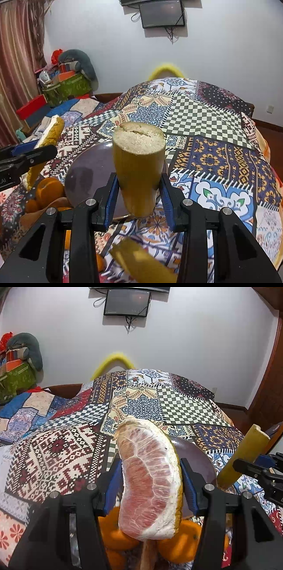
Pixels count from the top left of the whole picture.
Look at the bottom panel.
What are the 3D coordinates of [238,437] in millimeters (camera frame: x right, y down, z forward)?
(300, 30, 339)

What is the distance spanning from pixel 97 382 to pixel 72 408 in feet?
0.68

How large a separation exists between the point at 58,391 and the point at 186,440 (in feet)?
2.69

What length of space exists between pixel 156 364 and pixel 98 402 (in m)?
1.06

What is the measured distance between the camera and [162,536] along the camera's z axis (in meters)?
0.08

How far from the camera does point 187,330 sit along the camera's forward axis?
3.410 feet

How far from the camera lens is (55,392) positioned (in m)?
0.72

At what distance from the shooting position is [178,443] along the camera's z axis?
11.34 inches

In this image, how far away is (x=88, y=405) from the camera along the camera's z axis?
1.393 ft

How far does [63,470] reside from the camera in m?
0.20

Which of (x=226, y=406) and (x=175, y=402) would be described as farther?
(x=226, y=406)

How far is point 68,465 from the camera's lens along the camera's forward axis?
207 millimetres

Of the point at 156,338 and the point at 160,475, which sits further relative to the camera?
the point at 156,338

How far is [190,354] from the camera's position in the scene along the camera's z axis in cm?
123.0

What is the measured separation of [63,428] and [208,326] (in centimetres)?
157.7

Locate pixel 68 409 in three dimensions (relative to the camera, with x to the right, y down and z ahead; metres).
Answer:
(-0.265, -0.067, 0.429)

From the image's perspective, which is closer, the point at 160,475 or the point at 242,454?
the point at 160,475
